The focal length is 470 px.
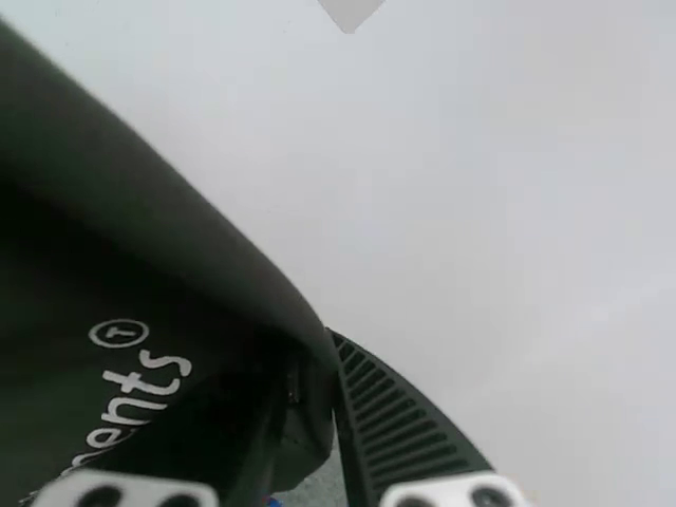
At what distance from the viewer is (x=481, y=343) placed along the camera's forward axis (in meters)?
0.645

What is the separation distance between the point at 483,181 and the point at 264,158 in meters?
0.250

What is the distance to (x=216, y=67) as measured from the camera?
0.506 meters

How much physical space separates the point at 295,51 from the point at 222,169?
15.9 centimetres

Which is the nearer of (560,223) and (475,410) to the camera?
(560,223)

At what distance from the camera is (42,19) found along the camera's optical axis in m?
0.488

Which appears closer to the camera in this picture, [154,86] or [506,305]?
[154,86]

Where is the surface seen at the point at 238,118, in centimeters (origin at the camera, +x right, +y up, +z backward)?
(-12.2, 15.0, -52.9)

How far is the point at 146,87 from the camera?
1.708 feet

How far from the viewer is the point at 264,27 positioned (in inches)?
19.18

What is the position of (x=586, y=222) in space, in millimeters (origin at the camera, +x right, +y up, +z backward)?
(272, 36, -546)

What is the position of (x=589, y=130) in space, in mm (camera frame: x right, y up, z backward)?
(251, 128, -497)

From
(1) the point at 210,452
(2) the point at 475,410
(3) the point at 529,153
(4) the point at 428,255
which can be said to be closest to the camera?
(1) the point at 210,452

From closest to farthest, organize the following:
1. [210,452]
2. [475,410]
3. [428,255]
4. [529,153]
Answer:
1. [210,452]
2. [529,153]
3. [428,255]
4. [475,410]

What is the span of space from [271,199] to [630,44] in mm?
402

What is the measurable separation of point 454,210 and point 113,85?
0.405m

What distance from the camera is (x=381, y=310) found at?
2.084ft

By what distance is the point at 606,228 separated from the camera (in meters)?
0.547

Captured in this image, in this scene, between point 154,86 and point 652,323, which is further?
point 652,323

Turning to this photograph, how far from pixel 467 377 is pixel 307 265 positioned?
0.281 meters

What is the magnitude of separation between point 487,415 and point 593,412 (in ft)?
0.477

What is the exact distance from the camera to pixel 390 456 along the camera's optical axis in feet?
0.283

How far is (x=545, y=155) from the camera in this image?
516 mm
